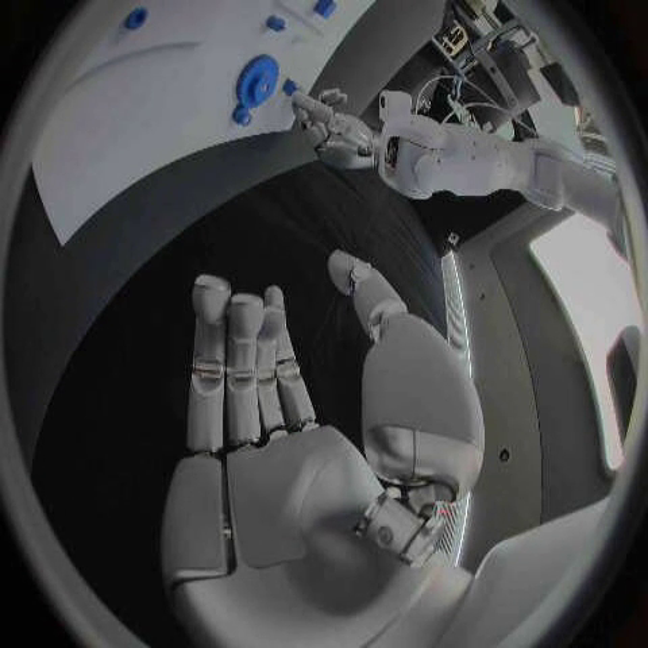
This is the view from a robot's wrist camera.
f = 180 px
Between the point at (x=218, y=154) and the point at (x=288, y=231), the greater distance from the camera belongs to the point at (x=288, y=231).
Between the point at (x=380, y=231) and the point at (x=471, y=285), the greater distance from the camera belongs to the point at (x=471, y=285).
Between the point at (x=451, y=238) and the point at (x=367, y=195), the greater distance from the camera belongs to the point at (x=451, y=238).
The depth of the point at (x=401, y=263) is 5.1ft.
